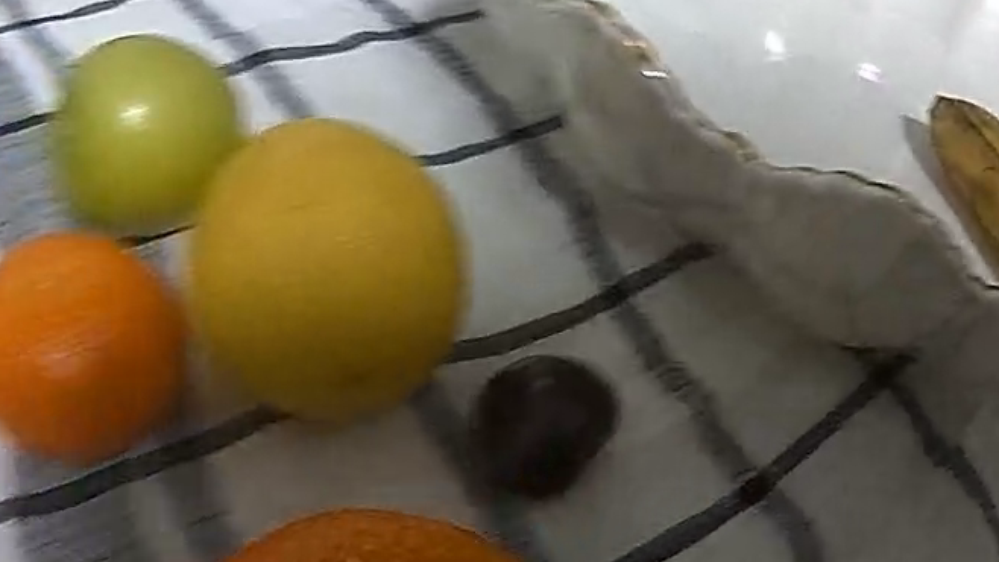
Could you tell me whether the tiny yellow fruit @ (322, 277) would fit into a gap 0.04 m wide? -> no
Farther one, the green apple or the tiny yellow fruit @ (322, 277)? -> the green apple
